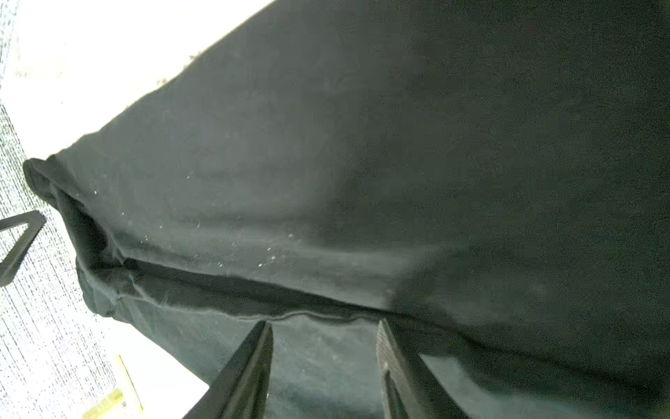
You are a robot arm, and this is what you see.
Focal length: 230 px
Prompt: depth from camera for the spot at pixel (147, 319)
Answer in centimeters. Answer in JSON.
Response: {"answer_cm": 25.5}

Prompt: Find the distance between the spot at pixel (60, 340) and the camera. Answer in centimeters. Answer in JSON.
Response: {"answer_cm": 51.6}

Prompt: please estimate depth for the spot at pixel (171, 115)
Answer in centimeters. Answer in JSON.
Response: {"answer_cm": 14.3}

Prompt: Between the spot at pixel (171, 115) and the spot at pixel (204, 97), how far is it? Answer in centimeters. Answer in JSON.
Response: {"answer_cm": 3.6}

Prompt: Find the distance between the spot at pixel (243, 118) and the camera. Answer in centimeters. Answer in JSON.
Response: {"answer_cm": 11.2}

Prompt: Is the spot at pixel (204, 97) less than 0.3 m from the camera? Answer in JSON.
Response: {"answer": true}

